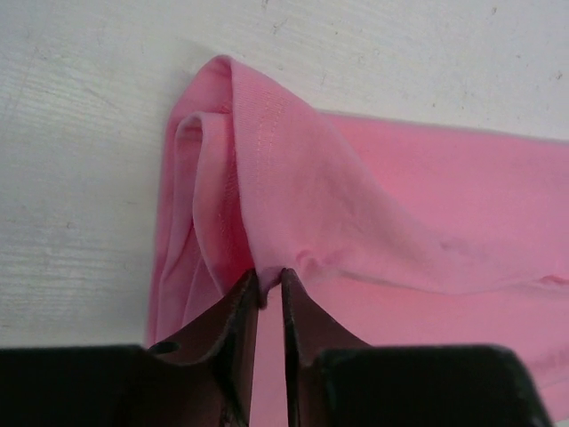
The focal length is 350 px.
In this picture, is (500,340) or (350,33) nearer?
(350,33)

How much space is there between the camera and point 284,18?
0.162 m

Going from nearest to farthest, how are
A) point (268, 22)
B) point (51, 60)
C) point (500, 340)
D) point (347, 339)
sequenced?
point (347, 339) < point (51, 60) < point (268, 22) < point (500, 340)

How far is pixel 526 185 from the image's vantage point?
24.0cm

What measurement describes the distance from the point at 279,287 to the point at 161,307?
0.195 feet

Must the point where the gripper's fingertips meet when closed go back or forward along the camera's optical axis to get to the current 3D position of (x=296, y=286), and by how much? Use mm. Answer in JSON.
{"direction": "back", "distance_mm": 30}

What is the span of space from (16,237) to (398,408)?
0.524 feet

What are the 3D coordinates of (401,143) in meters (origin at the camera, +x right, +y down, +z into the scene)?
(0.063, -0.041, 0.197)

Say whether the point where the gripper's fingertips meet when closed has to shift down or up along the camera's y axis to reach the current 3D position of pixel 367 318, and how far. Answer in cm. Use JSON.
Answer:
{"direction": "down", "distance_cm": 3.7}

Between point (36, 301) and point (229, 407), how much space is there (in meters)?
0.120

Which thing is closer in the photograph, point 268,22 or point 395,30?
point 268,22

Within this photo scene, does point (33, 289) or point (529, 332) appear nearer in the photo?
point (33, 289)

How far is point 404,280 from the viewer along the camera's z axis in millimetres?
204

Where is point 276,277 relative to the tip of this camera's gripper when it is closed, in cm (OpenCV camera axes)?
(0.1, 0.5, 1.5)

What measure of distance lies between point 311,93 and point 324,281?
9.9cm

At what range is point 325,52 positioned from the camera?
0.173m

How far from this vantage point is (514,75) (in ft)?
0.729

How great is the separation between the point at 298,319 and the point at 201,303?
0.290 feet

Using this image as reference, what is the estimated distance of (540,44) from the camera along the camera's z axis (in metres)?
0.227

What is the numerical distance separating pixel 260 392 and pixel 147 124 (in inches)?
5.93

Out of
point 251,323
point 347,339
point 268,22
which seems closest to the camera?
point 347,339

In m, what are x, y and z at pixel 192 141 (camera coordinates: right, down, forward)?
(-0.041, -0.032, 0.146)

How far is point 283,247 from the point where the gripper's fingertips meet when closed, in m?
0.020

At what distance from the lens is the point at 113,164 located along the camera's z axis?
0.145 m

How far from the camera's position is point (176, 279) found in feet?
0.524

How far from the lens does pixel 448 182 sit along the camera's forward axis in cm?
21.4

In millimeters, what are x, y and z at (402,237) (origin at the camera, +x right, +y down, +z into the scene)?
(63, 12, 194)
